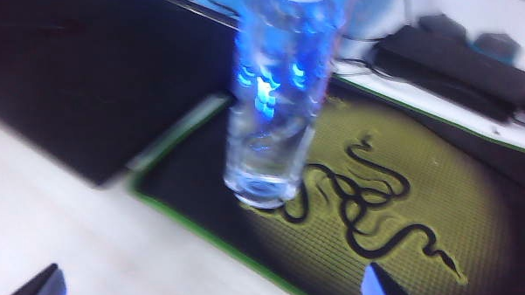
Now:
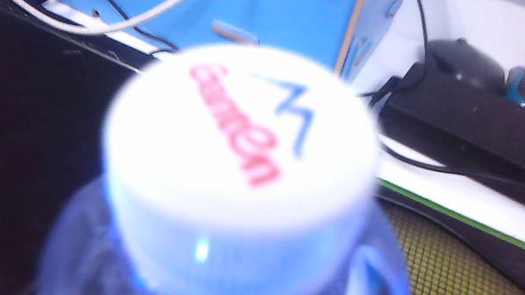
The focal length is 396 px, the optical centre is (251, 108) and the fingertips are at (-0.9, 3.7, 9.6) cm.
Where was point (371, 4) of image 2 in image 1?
out of view
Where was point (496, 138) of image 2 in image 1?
[450, 66]
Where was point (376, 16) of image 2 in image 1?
out of view
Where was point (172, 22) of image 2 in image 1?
out of view
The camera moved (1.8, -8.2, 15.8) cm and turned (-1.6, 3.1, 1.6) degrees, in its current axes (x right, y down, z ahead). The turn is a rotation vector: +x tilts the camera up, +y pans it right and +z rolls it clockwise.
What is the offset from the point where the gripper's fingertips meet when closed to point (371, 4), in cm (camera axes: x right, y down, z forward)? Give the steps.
In image 1: out of view, so can't triangulate
Depth ≈ 27.0 cm
Right of the camera = (x − centre x) × depth ÷ focal length = (371 − 251) × 27.0 ÷ 396 = 8.2 cm
Down from the camera = (y − centre y) × depth ÷ focal length = (4 − 108) × 27.0 ÷ 396 = -7.1 cm
Offset = (right, down, depth) − fingertips = (8.2, -7.1, 27.0) − (-0.9, 3.7, 9.6) = (9.1, -10.8, 17.4) cm
Between the fingers? no
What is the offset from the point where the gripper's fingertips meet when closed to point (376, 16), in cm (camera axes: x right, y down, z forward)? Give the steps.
In image 1: out of view, so can't triangulate
Depth ≈ 30.2 cm
Right of the camera = (x − centre x) × depth ÷ focal length = (376 − 251) × 30.2 ÷ 396 = 9.5 cm
Down from the camera = (y − centre y) × depth ÷ focal length = (16 − 108) × 30.2 ÷ 396 = -7.0 cm
Offset = (right, down, depth) − fingertips = (9.5, -7.0, 30.2) − (-0.9, 3.7, 9.6) = (10.4, -10.7, 20.6) cm
Between the fingers? no
